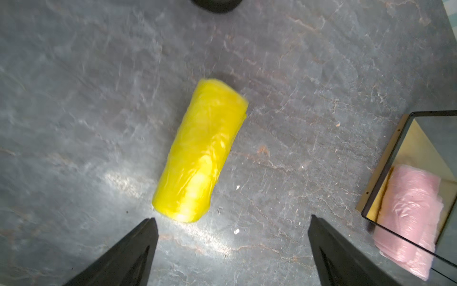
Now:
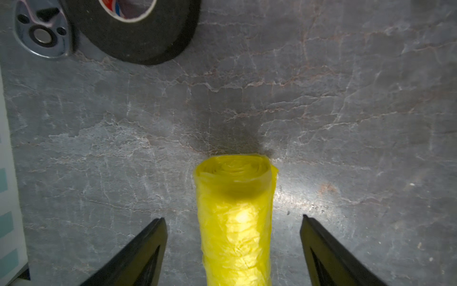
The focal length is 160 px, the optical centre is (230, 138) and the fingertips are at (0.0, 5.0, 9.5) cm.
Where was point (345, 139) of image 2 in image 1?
[281, 123]
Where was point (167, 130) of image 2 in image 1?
[182, 51]
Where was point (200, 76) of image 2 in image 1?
[223, 35]
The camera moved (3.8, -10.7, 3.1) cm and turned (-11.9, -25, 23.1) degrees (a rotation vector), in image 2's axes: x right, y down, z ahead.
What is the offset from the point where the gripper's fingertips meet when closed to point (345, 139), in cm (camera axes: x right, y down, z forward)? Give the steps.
In image 1: (281, 123)
Lens distortion: small
Corrected for the turn = (281, 123) rotated by (11.9, 25, -23.1) degrees = (359, 36)
Disparity in y = 36 − 139 = -103 px
Pixels from centre = 36 − 138 = -102 px
Depth = (focal length × move down − pixels from centre × move ahead) / disparity = (160 × (-10.7) − (-102) × 3.1) / (-103) = (-1712 − (-316.2)) / (-103) = -1395.8 / (-103) = 13.6 cm
Right of the camera = (x − centre x) × depth / focal length = (345 − 230) × 13.6 / 160 = 9.8 cm
Down from the camera = (y − centre y) × depth / focal length = (139 − 138) × 13.6 / 160 = 0.1 cm
From the fingertips = (right, down, depth) − fingertips = (9.8, 0.1, 13.6) − (0.0, 5.0, 9.5) = (9.8, -4.9, 4.1) cm
Between the fingers? no
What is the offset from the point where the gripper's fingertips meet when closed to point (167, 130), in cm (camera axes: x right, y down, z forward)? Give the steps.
In image 1: (182, 51)
Lens distortion: small
Corrected for the turn = (182, 51) rotated by (11.9, 25, -23.1) degrees = (212, 27)
Disparity in y = 27 − 130 = -103 px
Pixels from centre = 27 − 138 = -111 px
Depth = (focal length × move down − pixels from centre × move ahead) / disparity = (160 × (-10.7) − (-111) × 3.1) / (-103) = (-1712 − (-344.1)) / (-103) = -1367.9 / (-103) = 13.3 cm
Right of the camera = (x − centre x) × depth / focal length = (167 − 230) × 13.3 / 160 = -5.2 cm
Down from the camera = (y − centre y) × depth / focal length = (130 − 138) × 13.3 / 160 = -0.7 cm
From the fingertips = (right, down, depth) − fingertips = (-5.2, -0.7, 13.3) − (0.0, 5.0, 9.5) = (-5.2, -5.7, 3.8) cm
Between the fingers? no
